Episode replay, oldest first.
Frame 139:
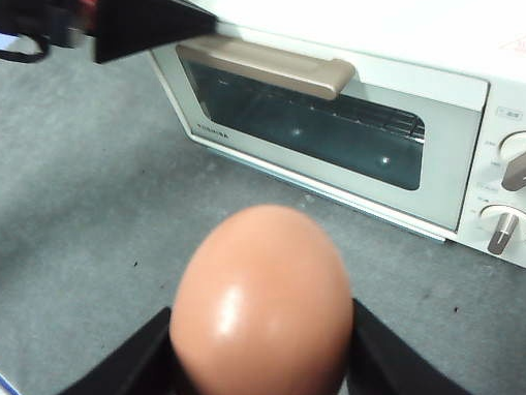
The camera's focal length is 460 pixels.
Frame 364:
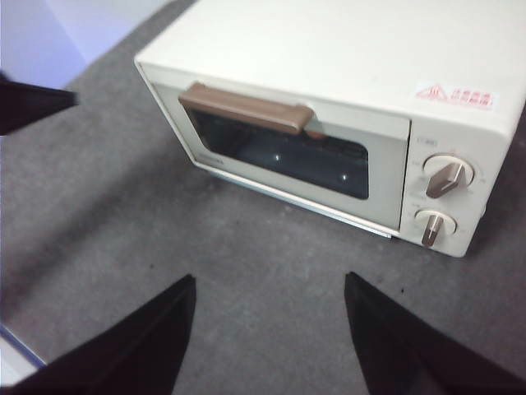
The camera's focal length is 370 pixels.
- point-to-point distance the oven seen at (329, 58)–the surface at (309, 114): 0.06 meters.
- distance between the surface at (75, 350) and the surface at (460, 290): 0.39 meters.
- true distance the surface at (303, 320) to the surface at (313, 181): 0.15 meters.
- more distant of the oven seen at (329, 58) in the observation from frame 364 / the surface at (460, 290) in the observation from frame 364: The surface at (460, 290) in the observation from frame 364.
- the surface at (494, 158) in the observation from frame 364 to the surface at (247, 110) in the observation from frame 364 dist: 0.20 meters.
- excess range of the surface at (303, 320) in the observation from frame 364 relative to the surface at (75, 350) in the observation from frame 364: 0.32 meters.
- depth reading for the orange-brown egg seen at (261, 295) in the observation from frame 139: 0.09 meters.
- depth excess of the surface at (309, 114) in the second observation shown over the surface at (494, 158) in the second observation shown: 0.05 meters.
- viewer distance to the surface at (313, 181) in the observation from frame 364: 0.42 meters.
